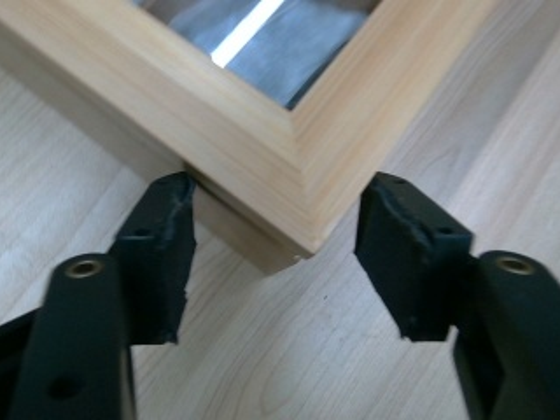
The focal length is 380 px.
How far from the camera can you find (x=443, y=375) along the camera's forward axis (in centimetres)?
16.9

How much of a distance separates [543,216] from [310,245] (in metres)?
0.152

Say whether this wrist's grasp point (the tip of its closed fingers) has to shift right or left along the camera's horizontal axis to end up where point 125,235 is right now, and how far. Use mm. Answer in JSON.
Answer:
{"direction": "left", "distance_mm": 32}

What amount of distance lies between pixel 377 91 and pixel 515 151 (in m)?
0.126

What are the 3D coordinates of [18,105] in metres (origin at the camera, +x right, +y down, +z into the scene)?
(-0.125, -0.050, 0.171)

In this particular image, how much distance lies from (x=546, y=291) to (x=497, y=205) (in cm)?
13.6

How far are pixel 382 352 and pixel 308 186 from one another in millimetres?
101

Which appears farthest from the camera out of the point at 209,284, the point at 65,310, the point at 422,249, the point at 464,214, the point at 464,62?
the point at 464,62

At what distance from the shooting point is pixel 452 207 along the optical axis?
0.186 metres

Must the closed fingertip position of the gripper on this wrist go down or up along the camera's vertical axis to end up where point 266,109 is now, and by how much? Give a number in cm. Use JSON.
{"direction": "up", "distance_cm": 2.7}

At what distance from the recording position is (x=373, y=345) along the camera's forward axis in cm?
16.8

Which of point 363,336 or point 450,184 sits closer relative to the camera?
point 363,336

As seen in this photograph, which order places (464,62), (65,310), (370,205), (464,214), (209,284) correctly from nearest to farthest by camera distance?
(65,310), (370,205), (209,284), (464,214), (464,62)

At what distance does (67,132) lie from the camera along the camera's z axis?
171 mm

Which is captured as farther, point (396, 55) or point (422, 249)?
point (396, 55)

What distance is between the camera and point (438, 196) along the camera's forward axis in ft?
0.612

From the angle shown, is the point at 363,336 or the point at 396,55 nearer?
the point at 396,55

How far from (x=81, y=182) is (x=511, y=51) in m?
0.230

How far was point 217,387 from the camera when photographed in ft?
0.511

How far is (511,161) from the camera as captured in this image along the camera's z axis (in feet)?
0.641

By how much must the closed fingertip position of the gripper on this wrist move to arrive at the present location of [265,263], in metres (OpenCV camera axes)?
(-0.008, 0.020, 0.047)

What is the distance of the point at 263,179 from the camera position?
0.100 meters

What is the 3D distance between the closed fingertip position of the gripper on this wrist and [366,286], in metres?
0.078

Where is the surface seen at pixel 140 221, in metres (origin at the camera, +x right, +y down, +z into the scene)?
(-0.029, 0.002, 0.078)

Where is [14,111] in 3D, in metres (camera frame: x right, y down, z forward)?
(-0.126, -0.047, 0.170)

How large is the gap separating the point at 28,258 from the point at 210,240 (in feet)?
0.261

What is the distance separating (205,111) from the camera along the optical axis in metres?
0.091
